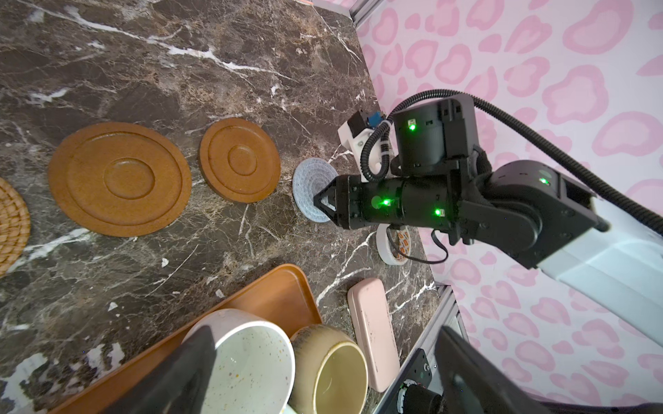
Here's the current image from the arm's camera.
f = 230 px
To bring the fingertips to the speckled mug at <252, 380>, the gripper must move 74 mm left, 180 mm down and 84 mm forward.
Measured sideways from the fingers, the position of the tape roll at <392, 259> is 144 mm right.
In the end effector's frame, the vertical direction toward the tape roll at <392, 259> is down.
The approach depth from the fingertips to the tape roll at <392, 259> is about 308 mm.
